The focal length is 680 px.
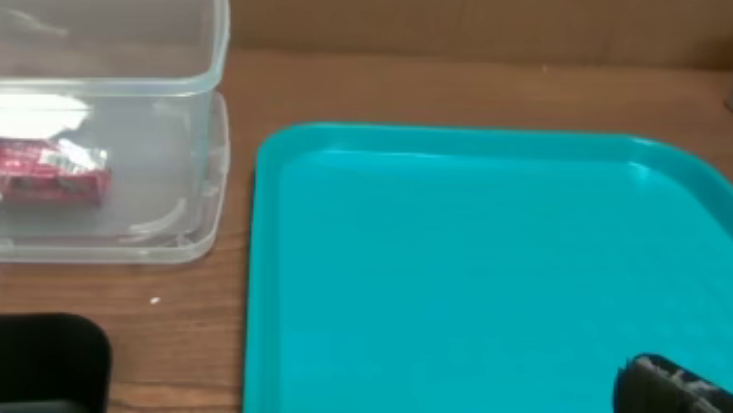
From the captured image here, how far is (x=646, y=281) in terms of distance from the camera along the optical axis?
1.287 feet

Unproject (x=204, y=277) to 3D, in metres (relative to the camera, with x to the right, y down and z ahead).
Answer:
(-0.085, 0.037, 0.353)

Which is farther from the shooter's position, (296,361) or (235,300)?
(235,300)

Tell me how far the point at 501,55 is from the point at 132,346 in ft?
1.475

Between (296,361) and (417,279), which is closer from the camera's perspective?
(296,361)

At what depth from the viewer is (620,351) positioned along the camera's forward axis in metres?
0.346

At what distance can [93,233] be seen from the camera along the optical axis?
36.0 cm

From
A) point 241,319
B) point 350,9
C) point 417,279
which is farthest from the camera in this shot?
point 350,9

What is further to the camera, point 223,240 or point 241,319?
point 223,240

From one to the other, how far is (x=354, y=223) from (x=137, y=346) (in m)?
0.146

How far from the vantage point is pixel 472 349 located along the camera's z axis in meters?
0.334

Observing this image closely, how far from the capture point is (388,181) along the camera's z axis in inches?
17.45

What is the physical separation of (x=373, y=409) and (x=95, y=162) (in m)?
0.176

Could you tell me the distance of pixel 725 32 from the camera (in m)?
0.653

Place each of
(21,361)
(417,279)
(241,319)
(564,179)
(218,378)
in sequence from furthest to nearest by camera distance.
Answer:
(564,179) > (417,279) > (241,319) > (218,378) > (21,361)

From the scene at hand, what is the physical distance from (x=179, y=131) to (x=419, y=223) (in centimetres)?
15.9

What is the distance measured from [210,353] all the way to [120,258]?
0.080 m

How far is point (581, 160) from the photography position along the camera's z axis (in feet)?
1.616

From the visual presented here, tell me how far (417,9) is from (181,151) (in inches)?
13.20

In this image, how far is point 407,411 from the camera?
30.0 cm

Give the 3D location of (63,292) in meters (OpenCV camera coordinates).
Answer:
(-0.151, 0.043, 0.330)

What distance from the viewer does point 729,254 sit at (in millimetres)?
422

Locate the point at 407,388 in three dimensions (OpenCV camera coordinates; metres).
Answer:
(0.017, 0.079, 0.310)
